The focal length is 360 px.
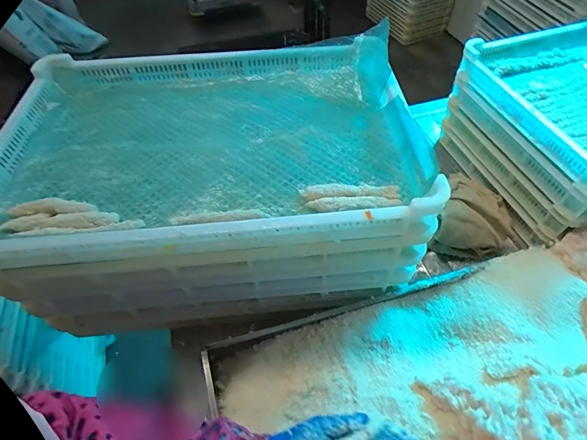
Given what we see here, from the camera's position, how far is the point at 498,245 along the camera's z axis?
656 mm

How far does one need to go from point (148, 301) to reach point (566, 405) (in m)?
0.55

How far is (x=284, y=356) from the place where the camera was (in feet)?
1.76

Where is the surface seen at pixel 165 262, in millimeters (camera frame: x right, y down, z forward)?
(-160, 53, 457)

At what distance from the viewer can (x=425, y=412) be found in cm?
46.8

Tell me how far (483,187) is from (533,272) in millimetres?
261

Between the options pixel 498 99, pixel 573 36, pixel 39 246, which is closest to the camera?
pixel 39 246

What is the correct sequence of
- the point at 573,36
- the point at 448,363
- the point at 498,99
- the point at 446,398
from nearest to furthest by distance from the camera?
the point at 446,398, the point at 448,363, the point at 498,99, the point at 573,36

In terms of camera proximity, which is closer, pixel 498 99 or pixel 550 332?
pixel 550 332

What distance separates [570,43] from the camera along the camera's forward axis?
76.7 cm

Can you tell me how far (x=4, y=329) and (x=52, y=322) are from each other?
1.788ft

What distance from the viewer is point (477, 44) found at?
72.0cm

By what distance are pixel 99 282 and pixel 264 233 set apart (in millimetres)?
223

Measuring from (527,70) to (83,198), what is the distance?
852mm

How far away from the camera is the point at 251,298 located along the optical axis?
0.55 metres

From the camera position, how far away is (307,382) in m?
0.50

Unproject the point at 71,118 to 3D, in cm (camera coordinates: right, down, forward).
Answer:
(-37.0, -17.0, 61.4)

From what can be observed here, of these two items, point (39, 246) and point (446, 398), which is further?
point (446, 398)

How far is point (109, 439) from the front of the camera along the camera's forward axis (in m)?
0.34

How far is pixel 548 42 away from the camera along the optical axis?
0.77 m

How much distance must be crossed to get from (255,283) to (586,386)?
43.8cm

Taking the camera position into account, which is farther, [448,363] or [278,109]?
[278,109]

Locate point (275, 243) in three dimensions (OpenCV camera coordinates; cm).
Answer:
(-2.2, 3.0, 45.1)
